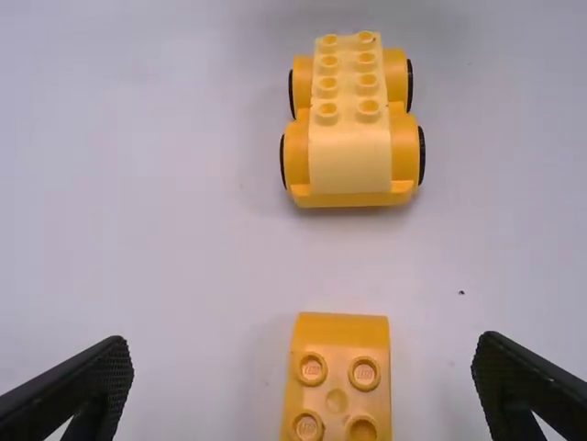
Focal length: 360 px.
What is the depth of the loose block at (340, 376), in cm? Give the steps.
Actual size ≈ 3.0 cm
Endpoints: (288, 376), (390, 376)
Size in pixels = 390 - 288 = 102 px
Depth = focal length × actual size / size in pixels = 360 × 3.0 / 102 = 10.6 cm
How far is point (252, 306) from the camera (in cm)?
14.5
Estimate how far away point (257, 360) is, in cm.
13.4
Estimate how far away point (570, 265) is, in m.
0.136
